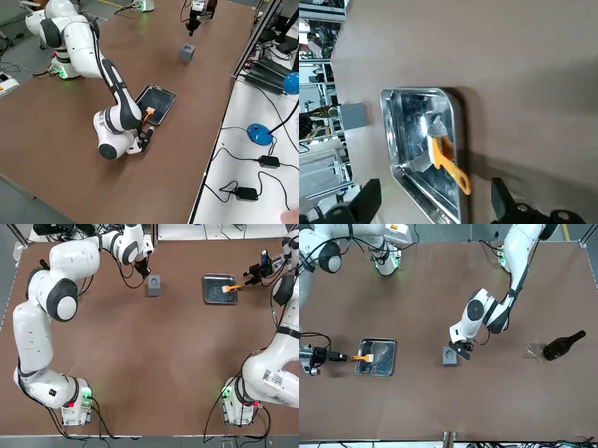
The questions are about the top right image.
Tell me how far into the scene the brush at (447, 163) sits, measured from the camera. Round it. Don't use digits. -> twenty-two centimetres
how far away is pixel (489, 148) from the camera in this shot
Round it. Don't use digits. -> nineteen centimetres
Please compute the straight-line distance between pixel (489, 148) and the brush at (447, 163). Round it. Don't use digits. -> six centimetres
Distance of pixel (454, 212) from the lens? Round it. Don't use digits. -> twenty-six centimetres
